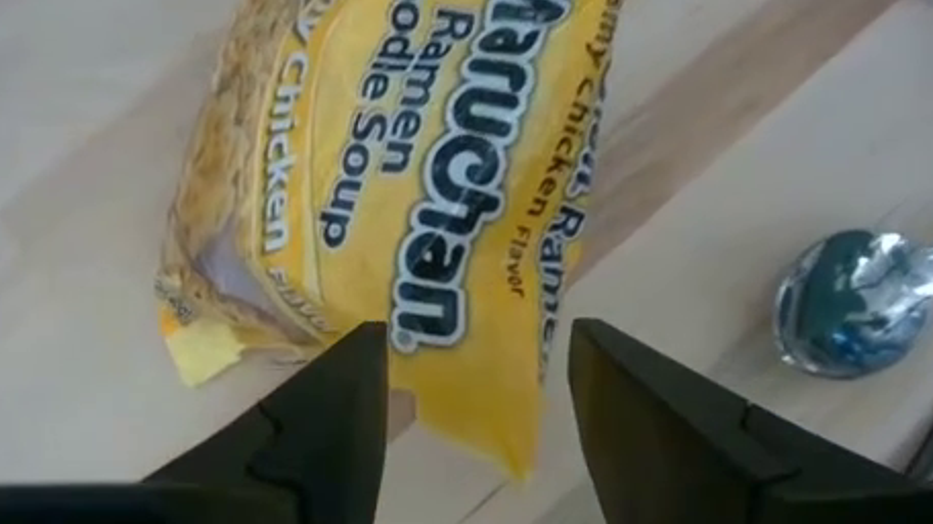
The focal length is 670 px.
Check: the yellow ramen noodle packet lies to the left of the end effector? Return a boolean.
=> True
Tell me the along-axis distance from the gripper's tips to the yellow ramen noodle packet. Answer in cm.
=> 2.9 centimeters.
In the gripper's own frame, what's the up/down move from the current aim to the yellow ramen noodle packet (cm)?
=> Up 2.8 centimeters.
